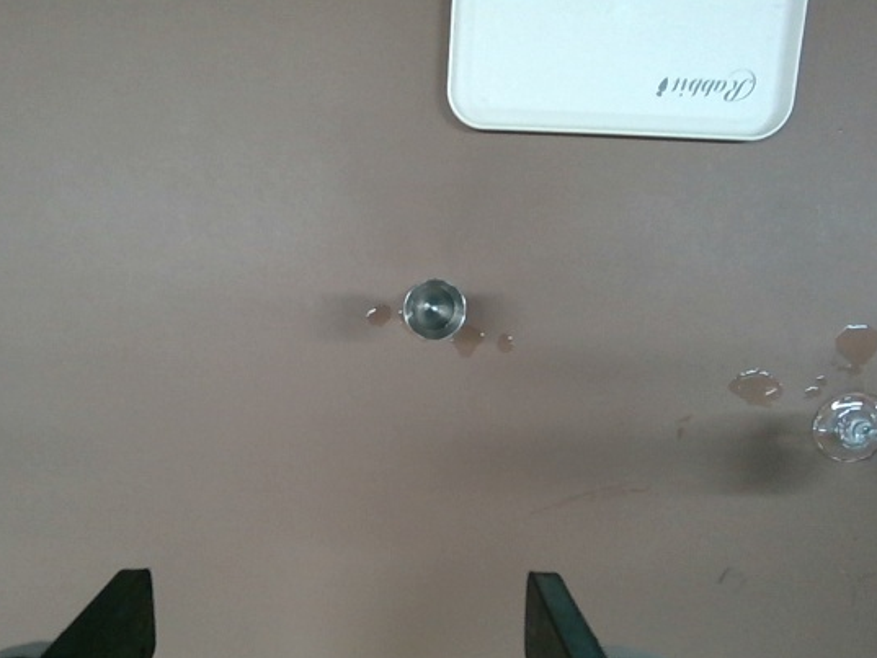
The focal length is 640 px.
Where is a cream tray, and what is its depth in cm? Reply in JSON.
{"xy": [626, 111], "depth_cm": 56.9}
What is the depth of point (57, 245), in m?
0.60
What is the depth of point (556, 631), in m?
0.12
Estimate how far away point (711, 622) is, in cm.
64.5
